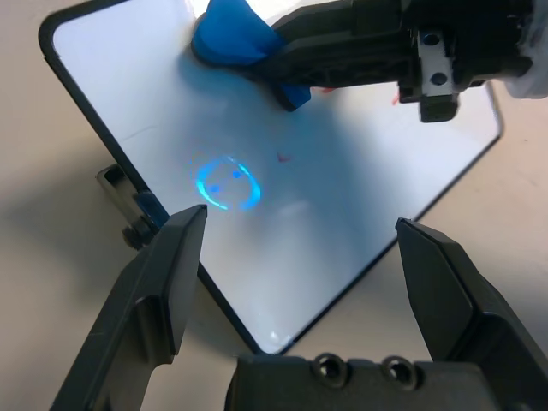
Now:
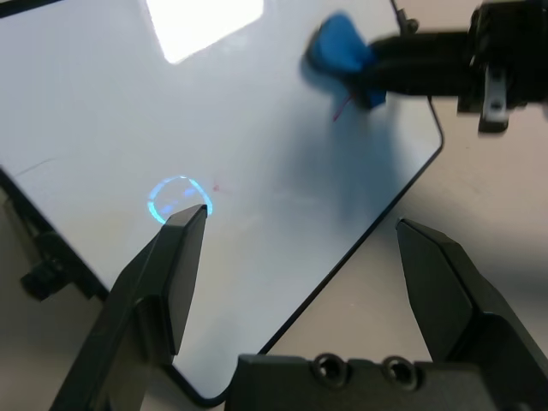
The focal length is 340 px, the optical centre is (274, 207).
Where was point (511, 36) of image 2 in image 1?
out of view
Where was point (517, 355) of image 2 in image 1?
on the gripper
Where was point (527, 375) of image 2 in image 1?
on the gripper
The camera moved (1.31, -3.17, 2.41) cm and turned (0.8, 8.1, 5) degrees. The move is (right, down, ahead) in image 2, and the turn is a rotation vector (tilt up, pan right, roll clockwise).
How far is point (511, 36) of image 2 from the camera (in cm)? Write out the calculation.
Match in image 1: out of view, so can't triangulate
Estimated depth: about 19.2 cm
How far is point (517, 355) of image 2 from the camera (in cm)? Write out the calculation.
Match in image 1: it moves with the camera, so can't triangulate
Estimated depth: about 7.1 cm
